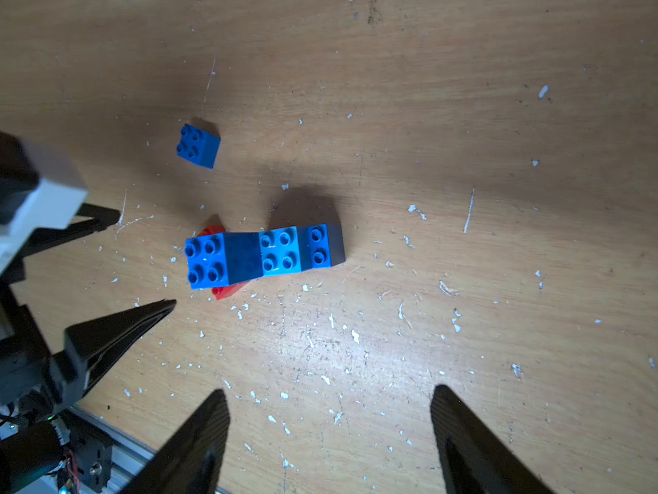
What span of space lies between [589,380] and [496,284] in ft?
0.26

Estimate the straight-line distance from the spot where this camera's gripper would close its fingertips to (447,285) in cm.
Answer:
15.6

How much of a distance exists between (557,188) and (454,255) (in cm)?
7.7

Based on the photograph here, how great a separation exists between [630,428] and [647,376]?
0.03 metres

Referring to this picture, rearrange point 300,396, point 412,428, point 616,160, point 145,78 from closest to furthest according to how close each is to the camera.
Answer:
point 616,160, point 412,428, point 300,396, point 145,78

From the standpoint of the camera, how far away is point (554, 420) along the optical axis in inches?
7.84

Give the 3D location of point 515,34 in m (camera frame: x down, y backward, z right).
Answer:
(-0.139, -0.197, 0.131)

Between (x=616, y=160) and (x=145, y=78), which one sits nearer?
(x=616, y=160)

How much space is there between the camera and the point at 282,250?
0.20 meters

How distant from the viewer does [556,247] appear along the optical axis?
0.19 meters

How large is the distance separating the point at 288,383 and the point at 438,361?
0.14m

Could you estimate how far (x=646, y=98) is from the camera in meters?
0.18

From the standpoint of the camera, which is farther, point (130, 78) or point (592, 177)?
point (130, 78)

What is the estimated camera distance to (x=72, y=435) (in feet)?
1.22

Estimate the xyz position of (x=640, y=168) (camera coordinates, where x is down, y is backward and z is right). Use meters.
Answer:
(-0.046, -0.178, 0.196)

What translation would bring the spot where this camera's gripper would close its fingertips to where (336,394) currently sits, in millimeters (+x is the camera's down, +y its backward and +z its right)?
(75, -158, 8)

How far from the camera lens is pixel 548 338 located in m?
0.20

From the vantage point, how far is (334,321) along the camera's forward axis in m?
0.25

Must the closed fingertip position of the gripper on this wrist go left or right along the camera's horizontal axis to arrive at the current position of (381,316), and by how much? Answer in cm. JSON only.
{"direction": "right", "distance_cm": 4.6}

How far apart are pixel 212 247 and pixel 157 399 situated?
0.880 feet

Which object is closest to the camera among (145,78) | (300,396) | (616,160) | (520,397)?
(616,160)

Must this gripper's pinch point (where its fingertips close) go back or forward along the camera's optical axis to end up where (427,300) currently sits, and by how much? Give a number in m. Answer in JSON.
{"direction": "forward", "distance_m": 0.128}

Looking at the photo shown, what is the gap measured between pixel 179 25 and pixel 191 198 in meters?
0.17

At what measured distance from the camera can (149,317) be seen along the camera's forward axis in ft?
0.72

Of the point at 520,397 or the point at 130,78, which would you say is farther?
the point at 130,78

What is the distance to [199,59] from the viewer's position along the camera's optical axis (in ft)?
0.95

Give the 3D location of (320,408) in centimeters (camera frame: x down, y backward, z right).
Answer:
(14.0, -25.9, -0.8)
